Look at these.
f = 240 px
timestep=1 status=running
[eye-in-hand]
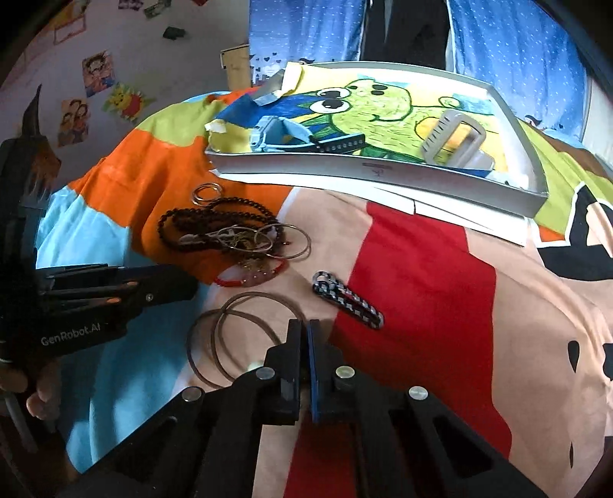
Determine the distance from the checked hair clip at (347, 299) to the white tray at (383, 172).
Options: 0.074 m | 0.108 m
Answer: 0.108 m
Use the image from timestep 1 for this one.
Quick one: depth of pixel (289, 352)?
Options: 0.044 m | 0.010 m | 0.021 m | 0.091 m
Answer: 0.091 m
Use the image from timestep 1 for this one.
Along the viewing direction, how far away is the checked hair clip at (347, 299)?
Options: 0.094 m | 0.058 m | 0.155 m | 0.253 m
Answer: 0.155 m
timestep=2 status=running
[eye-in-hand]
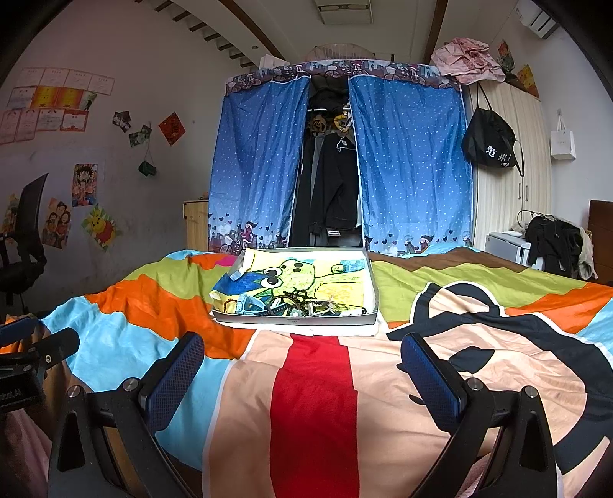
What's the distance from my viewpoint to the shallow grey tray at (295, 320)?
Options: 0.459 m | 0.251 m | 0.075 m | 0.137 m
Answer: 0.459 m
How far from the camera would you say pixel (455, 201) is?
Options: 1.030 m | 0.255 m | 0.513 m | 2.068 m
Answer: 1.030 m
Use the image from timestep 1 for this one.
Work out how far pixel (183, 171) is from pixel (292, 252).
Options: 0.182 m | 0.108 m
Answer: 0.182 m
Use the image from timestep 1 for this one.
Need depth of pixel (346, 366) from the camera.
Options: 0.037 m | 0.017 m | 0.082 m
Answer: 0.082 m
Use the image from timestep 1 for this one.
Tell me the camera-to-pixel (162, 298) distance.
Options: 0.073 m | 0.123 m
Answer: 0.123 m
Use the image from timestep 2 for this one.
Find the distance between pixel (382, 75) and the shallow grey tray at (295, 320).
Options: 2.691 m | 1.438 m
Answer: 1.438 m
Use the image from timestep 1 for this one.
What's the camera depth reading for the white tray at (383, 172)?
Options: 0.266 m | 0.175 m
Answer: 0.175 m
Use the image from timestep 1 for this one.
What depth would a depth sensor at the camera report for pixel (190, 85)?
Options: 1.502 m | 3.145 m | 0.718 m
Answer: 1.502 m
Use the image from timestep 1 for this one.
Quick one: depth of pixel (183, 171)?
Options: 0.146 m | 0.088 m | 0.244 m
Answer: 0.244 m
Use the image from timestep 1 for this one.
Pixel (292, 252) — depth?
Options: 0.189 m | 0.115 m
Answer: 0.189 m
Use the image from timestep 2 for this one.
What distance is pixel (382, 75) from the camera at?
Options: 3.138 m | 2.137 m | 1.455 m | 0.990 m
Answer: 0.990 m
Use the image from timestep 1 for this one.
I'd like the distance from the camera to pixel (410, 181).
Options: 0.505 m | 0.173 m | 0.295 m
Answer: 0.173 m
